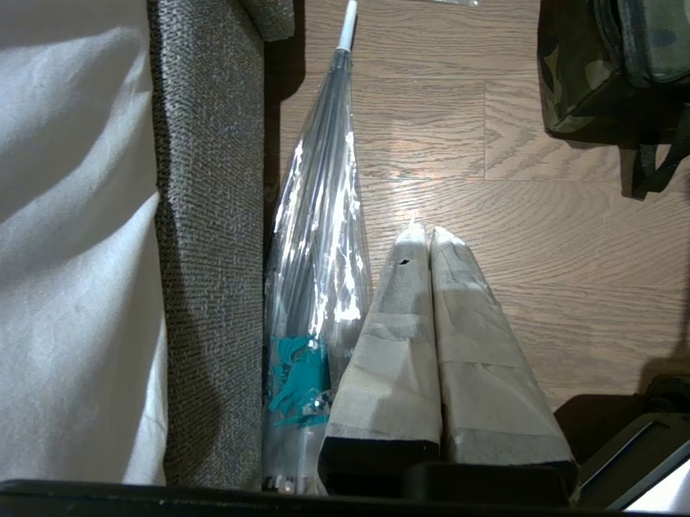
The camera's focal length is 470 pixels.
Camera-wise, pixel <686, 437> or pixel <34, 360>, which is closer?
pixel <34, 360>
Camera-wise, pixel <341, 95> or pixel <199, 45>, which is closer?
pixel <199, 45>
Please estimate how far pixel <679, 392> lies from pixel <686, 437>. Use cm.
21.2
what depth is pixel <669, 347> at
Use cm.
55.0
